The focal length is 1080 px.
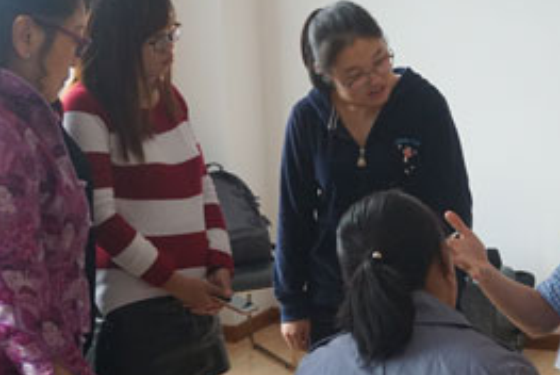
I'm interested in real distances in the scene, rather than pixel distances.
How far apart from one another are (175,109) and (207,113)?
2.27 m

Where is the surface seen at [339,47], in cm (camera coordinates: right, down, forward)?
(12, -28, 216)

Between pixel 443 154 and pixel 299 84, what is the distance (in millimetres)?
2444

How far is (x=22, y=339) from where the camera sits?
4.93ft

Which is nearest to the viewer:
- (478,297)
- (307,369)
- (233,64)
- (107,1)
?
(307,369)

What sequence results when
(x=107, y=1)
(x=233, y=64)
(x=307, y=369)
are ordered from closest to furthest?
(x=307, y=369)
(x=107, y=1)
(x=233, y=64)

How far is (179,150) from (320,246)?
1.21ft

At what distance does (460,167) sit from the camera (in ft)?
7.59

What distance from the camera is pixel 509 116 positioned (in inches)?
168

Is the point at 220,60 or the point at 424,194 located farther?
the point at 220,60

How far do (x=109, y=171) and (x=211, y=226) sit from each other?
0.35m

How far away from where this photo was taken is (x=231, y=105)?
4.50 m

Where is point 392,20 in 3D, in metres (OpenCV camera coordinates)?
(0.47, -0.69, 4.45)

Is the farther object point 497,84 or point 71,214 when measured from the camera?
point 497,84

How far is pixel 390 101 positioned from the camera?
7.37 feet

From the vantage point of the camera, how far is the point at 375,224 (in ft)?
4.94

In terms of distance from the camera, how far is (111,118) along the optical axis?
211cm

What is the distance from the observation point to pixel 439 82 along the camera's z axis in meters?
4.40

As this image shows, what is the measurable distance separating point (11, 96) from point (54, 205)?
16cm

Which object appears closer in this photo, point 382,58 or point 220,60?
point 382,58

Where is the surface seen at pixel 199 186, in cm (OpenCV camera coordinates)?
(-17, 0, 228)

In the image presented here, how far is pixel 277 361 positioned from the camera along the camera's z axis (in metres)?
4.31

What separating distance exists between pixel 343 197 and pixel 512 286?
0.40m
